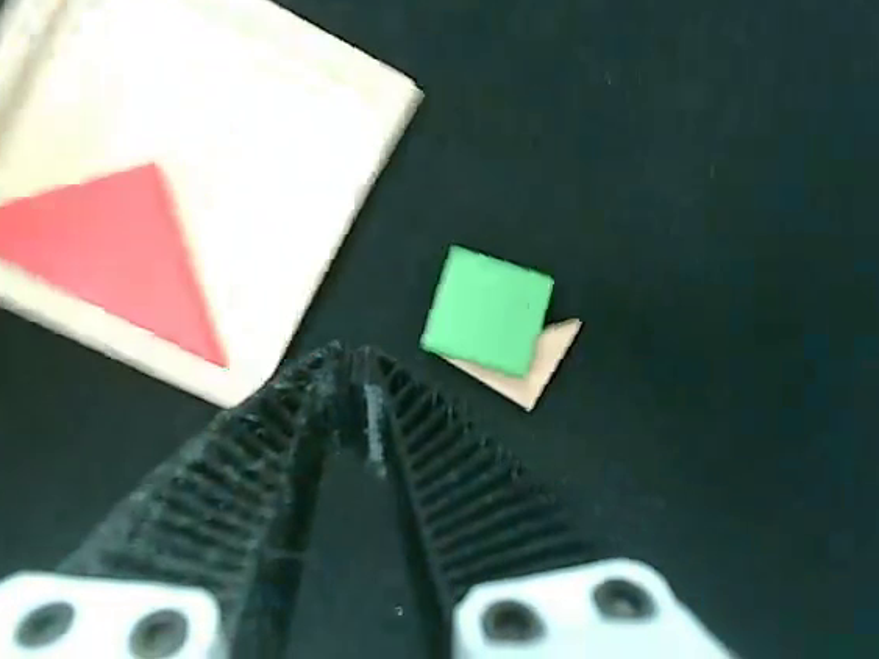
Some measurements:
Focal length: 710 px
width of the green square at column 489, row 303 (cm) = 4
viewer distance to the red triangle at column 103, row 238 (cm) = 22
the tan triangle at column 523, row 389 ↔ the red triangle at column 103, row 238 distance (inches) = 6
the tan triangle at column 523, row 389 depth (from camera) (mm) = 238
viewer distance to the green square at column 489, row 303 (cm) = 22
